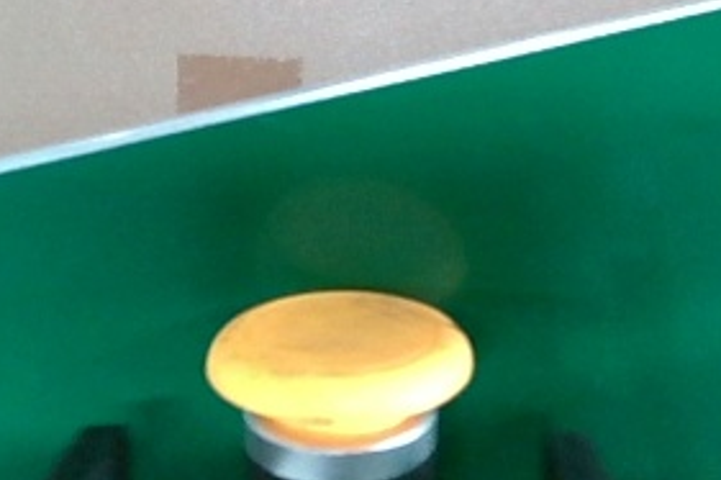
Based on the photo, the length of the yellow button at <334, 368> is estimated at 38 millimeters.
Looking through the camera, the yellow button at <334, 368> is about 140 millimeters away.
